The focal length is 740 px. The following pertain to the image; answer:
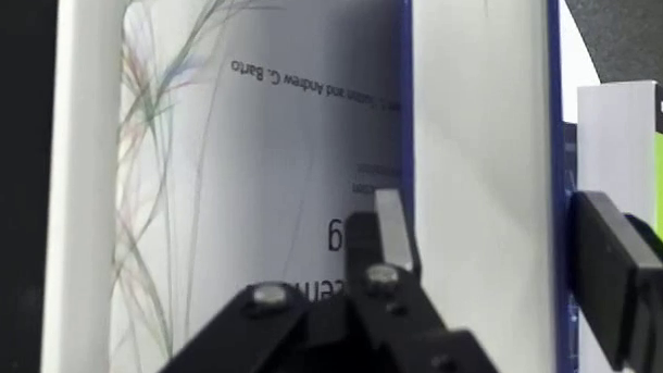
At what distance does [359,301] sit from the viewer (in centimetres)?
12.1

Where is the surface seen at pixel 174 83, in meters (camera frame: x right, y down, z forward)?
(-0.049, -0.032, 0.230)

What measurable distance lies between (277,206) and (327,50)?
0.216 feet

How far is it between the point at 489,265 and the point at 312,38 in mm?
138

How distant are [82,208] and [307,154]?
0.084 m

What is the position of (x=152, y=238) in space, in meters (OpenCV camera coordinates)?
(-0.053, 0.015, 0.223)

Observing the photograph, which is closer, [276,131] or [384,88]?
[276,131]

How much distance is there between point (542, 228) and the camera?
0.573 ft

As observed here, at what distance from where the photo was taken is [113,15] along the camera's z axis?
22.1 cm

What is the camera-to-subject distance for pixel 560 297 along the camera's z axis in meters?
0.173

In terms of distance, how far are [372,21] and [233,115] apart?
0.296 ft

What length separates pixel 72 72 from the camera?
235 millimetres

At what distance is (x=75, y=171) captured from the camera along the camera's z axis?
0.230 metres

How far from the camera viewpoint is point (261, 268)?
255 mm

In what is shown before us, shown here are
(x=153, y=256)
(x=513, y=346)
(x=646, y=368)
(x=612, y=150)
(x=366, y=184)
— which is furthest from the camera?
(x=612, y=150)

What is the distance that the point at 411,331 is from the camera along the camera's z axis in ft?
0.357

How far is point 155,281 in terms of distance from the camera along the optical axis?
0.734 feet

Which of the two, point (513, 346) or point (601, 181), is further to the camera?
point (601, 181)

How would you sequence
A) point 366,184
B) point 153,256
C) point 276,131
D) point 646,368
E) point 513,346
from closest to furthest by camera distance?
point 646,368 → point 513,346 → point 153,256 → point 276,131 → point 366,184

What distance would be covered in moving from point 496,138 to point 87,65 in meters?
0.129

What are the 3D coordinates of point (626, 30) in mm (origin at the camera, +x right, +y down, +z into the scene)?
(1158, -611, 2866)

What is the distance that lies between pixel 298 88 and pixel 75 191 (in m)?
0.087

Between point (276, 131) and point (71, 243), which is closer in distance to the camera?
point (71, 243)
